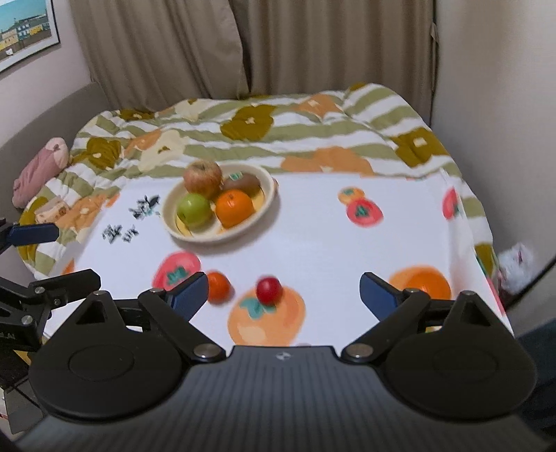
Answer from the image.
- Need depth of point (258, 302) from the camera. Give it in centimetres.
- 31.2 centimeters
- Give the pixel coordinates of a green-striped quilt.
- (263, 138)
